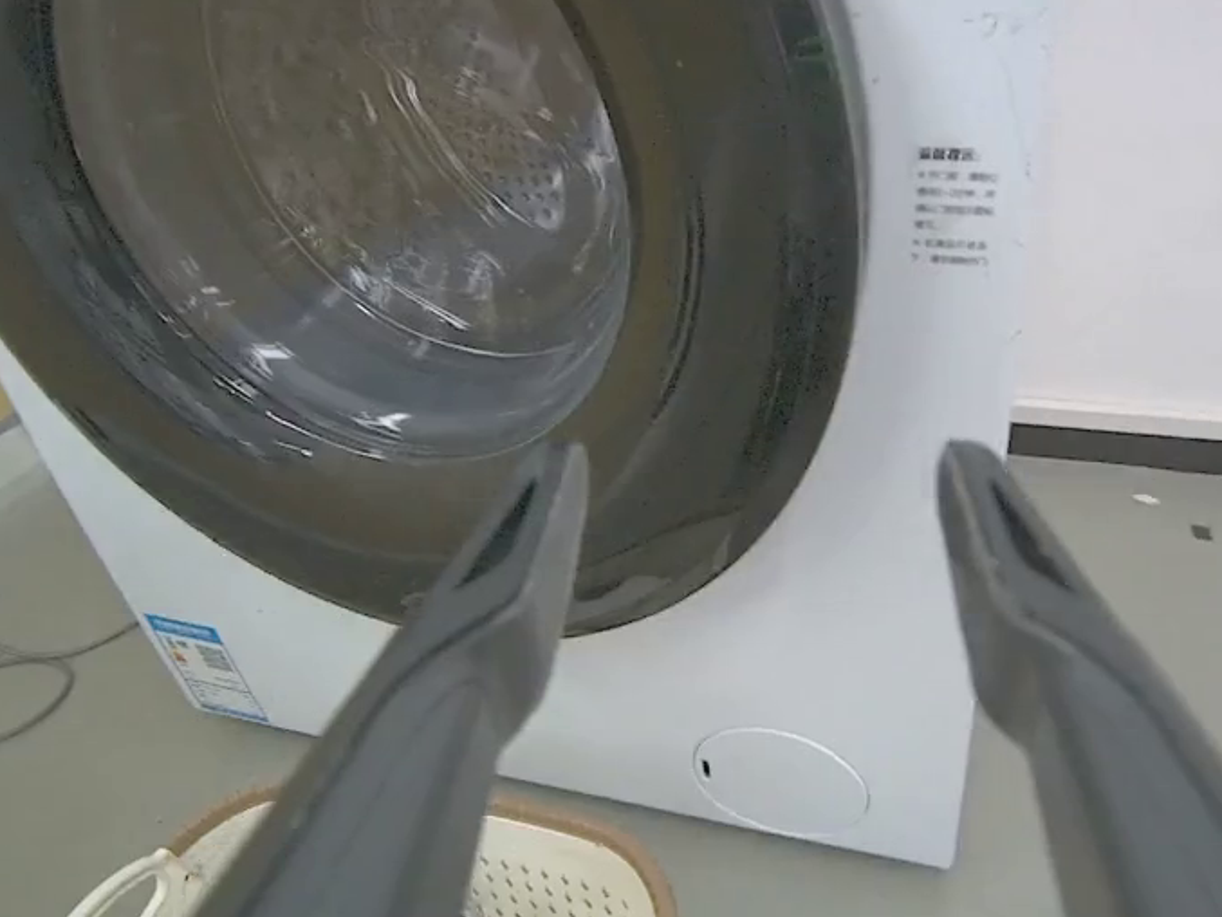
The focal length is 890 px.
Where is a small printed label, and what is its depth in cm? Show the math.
Location: (952, 233)
Edges: (952, 267), (957, 146)
Size in pixels = sqrt((957 - 952)^2 + (267 - 146)^2) = 121 px
Actual size ≈ 4.6 cm
Distance from the camera = focal length * actual size / size in pixels = 890 * 4.6 / 121 = 33.8 cm
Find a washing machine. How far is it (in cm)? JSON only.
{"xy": [453, 107], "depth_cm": 41.4}
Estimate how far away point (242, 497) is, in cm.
49.7
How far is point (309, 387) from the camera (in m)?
0.51
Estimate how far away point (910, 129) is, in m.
0.33
